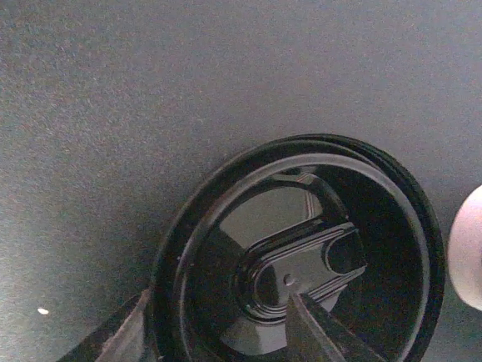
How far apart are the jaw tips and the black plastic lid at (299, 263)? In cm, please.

3.1 cm

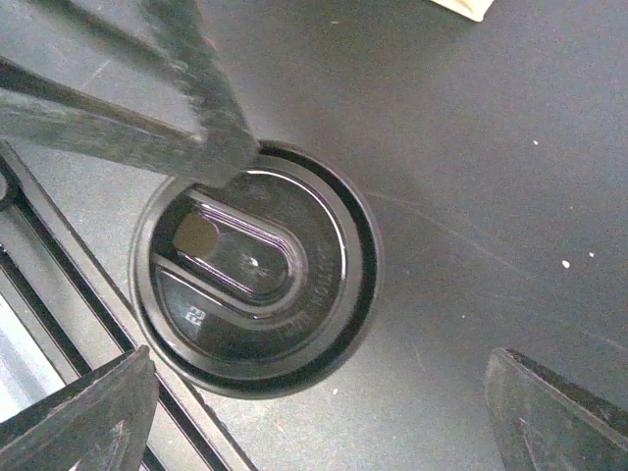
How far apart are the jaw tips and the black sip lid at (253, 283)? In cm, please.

3.9 cm

